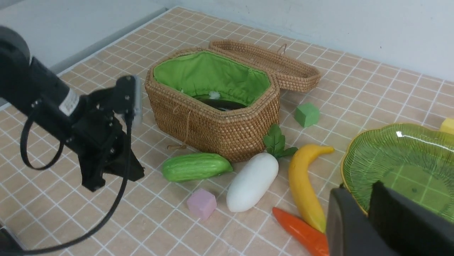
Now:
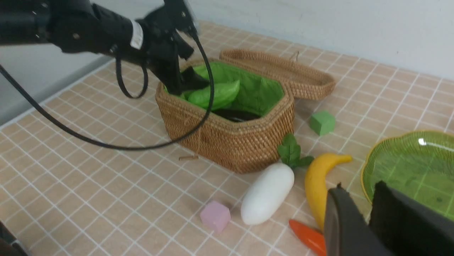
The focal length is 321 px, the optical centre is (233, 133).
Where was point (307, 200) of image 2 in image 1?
[290, 189]
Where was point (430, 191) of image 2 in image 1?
[405, 181]
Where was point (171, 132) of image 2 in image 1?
[160, 121]
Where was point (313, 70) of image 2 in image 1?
[299, 64]
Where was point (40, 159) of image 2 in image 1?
[29, 147]
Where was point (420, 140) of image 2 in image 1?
[398, 132]
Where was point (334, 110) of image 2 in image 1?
[319, 103]
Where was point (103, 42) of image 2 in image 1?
moved
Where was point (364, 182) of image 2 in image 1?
[344, 173]
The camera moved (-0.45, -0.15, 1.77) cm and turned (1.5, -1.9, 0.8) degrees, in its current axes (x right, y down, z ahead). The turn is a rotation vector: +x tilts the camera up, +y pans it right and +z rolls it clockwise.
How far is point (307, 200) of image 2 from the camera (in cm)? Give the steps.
Same point in image 1: (290, 189)
Lens distortion: small
Corrected for the turn = (290, 189) rotated by (-1.5, 1.9, -0.8) degrees = (302, 197)
Shift in x = 302 - 307 = -5 px, too small to triangulate
Depth by eye ~ 53.9 cm
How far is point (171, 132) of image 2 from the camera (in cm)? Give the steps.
Same point in image 1: (160, 121)
Lens distortion: small
Corrected for the turn = (160, 121) rotated by (-1.5, 1.9, -0.8) degrees = (171, 130)
Shift in y = 130 - 132 = -2 px, too small to triangulate
Depth by eye ~ 67.9 cm
